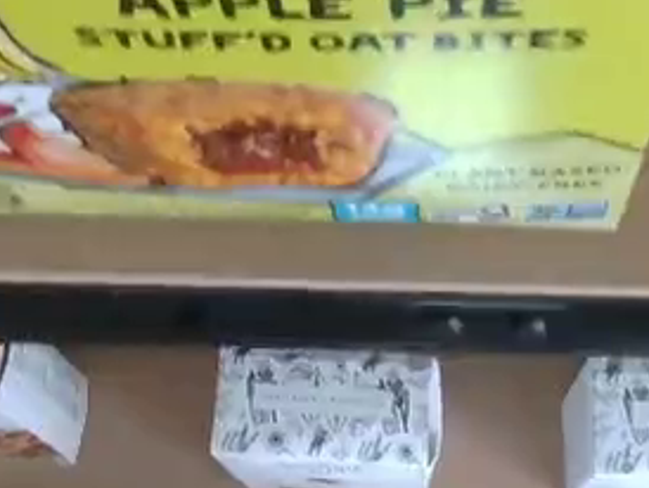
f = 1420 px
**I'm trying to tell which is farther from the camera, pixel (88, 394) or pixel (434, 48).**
Pixel (88, 394)

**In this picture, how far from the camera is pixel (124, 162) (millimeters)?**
297 mm

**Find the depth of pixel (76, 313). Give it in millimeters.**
362 mm

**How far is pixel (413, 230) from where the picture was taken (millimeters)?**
329 mm

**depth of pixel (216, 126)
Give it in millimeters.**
278 mm

